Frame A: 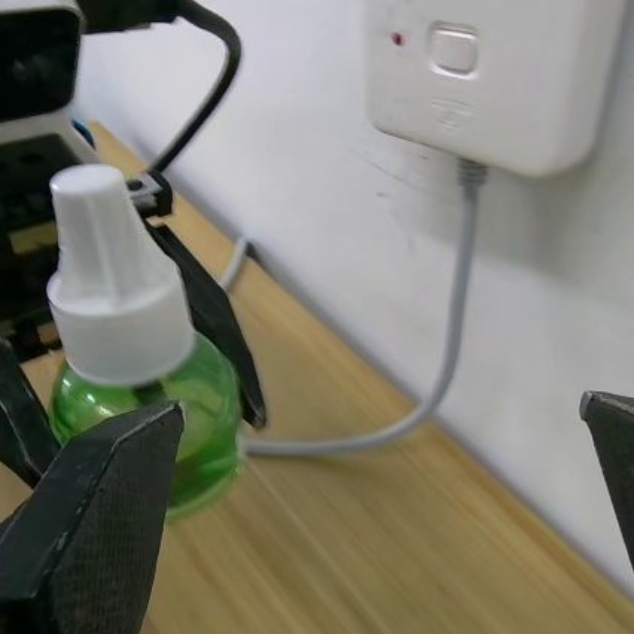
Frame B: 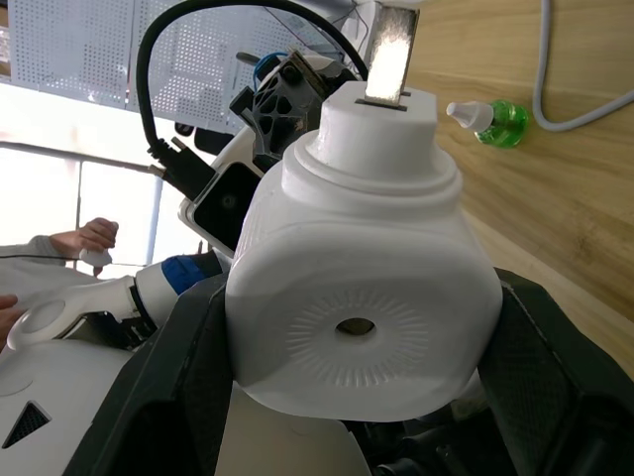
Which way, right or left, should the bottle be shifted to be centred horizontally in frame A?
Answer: right
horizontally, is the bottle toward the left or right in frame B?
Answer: right
